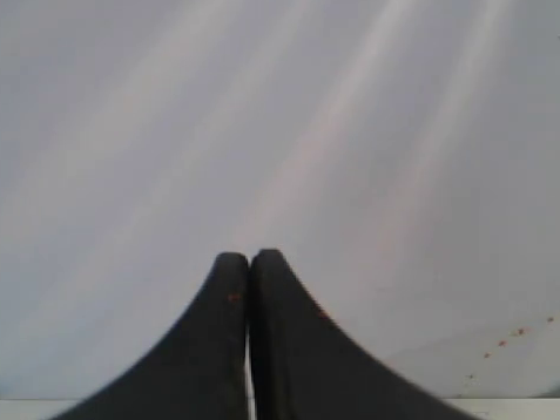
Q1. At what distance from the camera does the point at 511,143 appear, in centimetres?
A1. 66.5

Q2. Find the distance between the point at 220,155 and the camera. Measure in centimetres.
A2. 62.8

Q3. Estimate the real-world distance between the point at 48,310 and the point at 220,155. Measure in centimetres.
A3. 27.5

